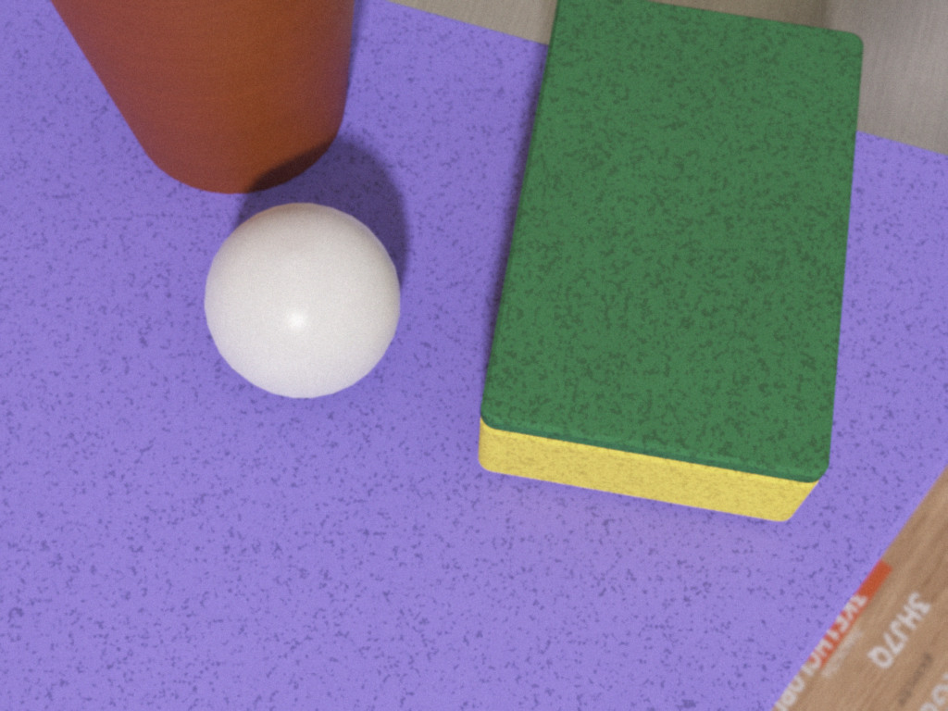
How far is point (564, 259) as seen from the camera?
0.30 m

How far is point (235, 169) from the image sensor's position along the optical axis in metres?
0.34

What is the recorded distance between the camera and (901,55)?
14.46 inches

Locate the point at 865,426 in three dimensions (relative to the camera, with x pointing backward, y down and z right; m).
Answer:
(-0.327, 0.016, 0.090)

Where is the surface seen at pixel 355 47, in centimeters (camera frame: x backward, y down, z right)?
(-36.6, -7.9, -3.0)

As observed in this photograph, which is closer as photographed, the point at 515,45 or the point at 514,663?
the point at 514,663

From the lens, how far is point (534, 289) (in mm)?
301

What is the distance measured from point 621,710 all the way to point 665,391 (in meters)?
0.07

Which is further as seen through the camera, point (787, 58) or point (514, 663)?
point (787, 58)

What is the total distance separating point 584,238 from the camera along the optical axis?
30.6cm

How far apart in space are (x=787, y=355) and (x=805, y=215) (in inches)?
1.33

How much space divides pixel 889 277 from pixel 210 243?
164mm

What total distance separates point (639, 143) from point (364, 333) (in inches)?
2.96

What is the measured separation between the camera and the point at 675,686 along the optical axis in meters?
0.30

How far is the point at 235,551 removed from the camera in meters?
0.31

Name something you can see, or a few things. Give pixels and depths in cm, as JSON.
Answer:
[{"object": "sponge", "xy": [678, 259], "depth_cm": 30.4}]

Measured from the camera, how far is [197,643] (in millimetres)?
305

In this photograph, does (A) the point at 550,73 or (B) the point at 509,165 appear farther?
(B) the point at 509,165
